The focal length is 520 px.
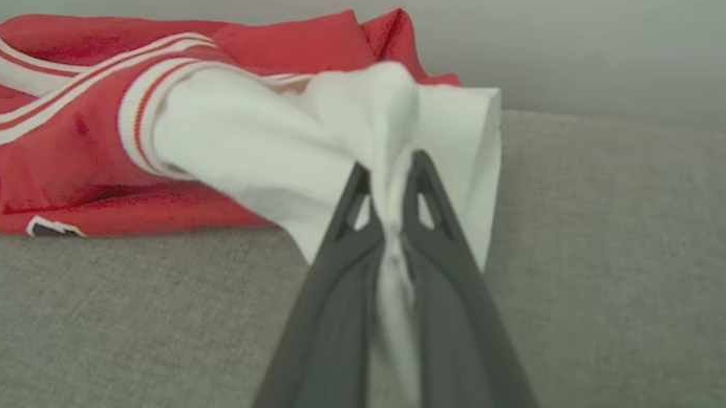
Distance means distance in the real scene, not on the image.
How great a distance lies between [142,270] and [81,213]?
0.035 m

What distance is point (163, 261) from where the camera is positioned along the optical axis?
188mm

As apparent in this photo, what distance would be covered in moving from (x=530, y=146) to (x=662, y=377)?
0.305ft

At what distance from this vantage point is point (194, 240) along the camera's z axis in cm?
19.2

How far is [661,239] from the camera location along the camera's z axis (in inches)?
6.68

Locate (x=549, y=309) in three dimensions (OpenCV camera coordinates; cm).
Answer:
(5.7, 3.2, 16.0)

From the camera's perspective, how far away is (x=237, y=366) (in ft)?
0.533

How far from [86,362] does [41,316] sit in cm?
2.7

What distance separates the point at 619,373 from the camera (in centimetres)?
14.7

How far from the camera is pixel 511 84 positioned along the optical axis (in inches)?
14.26

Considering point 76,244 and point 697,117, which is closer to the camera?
point 76,244

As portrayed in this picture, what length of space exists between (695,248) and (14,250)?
0.799ft

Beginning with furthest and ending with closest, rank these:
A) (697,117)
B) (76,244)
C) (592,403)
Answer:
(697,117), (76,244), (592,403)

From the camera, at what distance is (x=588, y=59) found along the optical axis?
12.80 inches

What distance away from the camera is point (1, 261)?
0.197m

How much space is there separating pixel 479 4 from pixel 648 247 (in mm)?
203

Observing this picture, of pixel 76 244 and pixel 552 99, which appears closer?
pixel 76 244

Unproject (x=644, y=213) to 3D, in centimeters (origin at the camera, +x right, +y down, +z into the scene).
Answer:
(9.9, 0.3, 17.6)

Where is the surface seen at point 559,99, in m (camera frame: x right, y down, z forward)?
(0.143, -0.076, 0.360)

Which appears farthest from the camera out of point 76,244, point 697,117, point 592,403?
point 697,117

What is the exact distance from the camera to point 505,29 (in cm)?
32.4

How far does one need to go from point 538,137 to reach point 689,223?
0.205 feet
